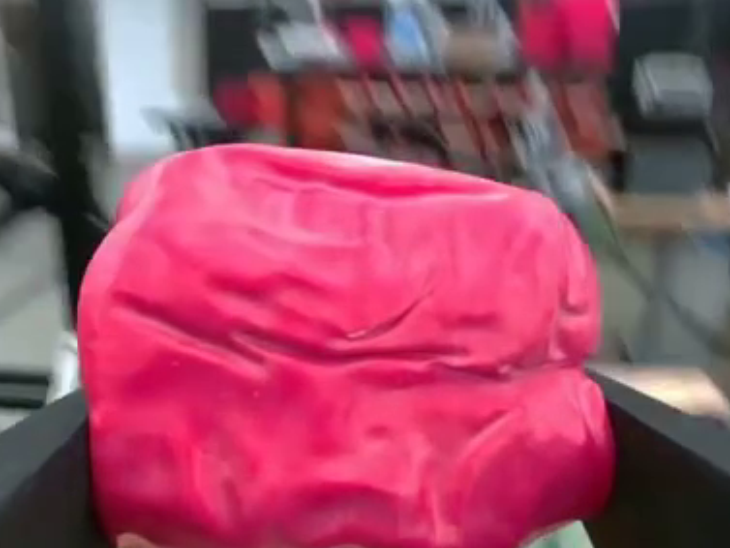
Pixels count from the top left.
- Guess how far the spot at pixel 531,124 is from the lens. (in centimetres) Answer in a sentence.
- The distance between the lens and the spot at pixel 531,124 is 208.1 cm.
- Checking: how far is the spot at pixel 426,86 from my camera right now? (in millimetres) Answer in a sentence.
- Looking through the camera, the spot at pixel 426,86 is about 2134 mm away.
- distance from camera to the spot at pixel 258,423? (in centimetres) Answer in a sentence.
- From the lens, the spot at pixel 258,423 is about 7.4 cm away.
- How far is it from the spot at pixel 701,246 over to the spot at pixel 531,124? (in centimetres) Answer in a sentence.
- From the spot at pixel 701,246 to the spot at pixel 531,124 it is 97.4 cm.
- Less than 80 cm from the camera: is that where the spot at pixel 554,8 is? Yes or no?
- No.
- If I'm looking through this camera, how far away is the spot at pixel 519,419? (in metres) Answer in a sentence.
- Looking through the camera, the spot at pixel 519,419 is about 0.079 m away.
